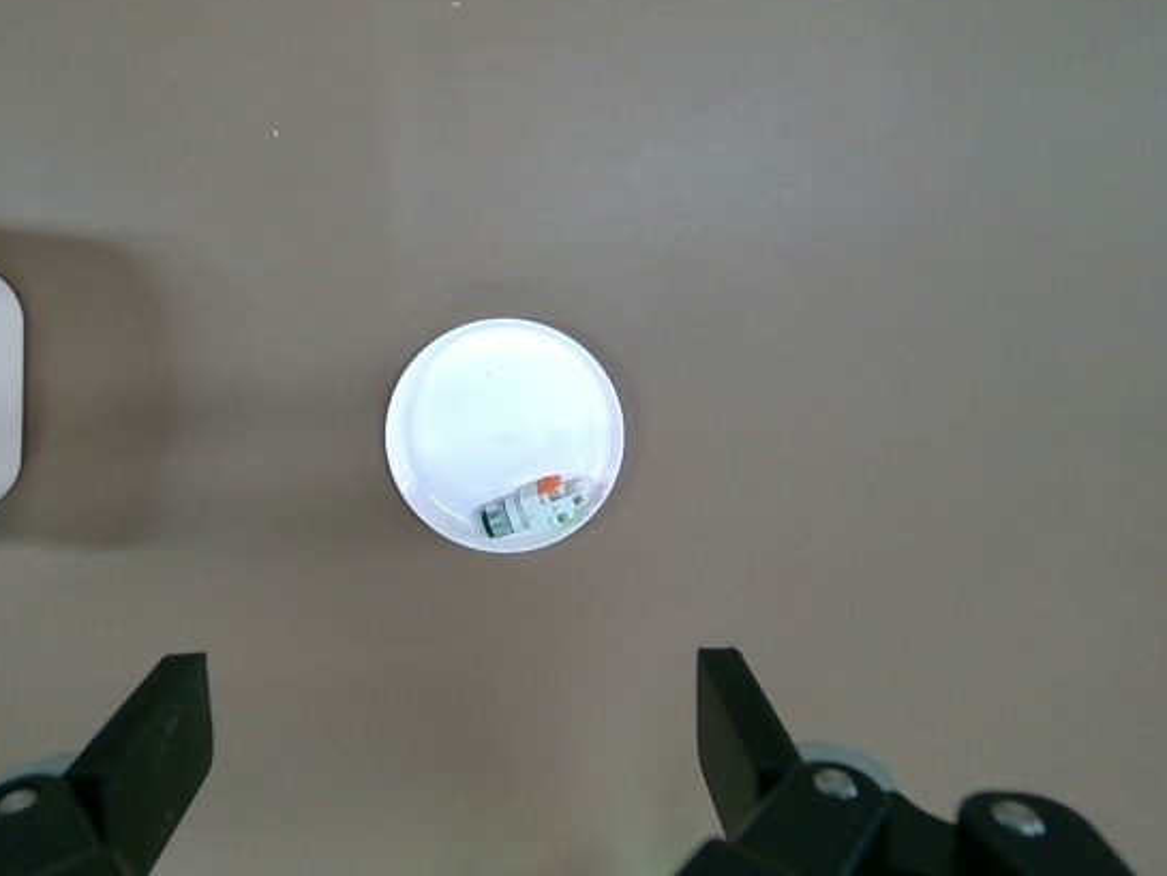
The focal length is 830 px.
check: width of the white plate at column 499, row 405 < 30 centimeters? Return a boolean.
True

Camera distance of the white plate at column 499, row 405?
Somewhere near 652 millimeters.

